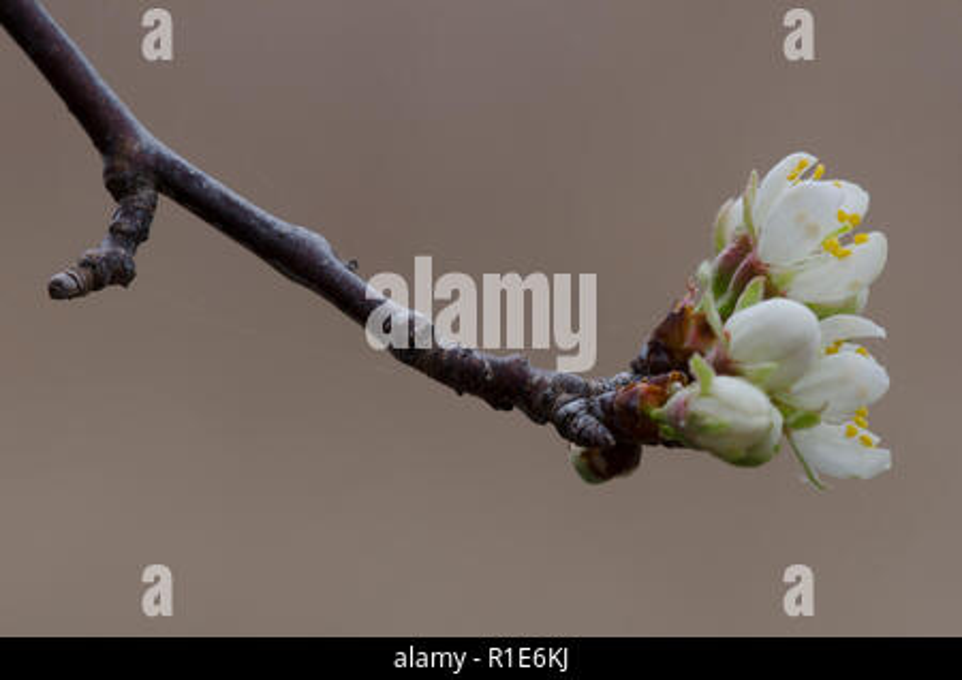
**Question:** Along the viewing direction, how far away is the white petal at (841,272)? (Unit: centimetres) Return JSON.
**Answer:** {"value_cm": 9.5}

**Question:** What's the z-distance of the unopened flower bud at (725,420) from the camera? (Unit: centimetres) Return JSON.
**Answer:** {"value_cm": 8.7}

